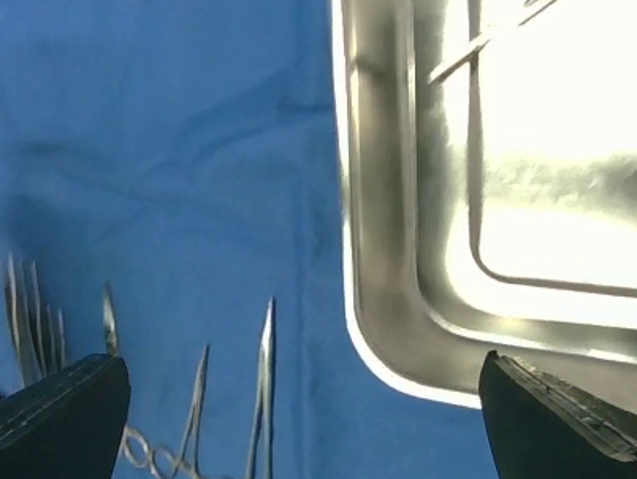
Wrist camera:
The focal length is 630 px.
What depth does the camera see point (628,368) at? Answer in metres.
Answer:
0.223 m.
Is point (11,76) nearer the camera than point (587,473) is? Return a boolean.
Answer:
False
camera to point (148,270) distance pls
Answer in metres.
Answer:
0.373 m.
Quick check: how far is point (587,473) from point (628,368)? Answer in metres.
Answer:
0.148 m.
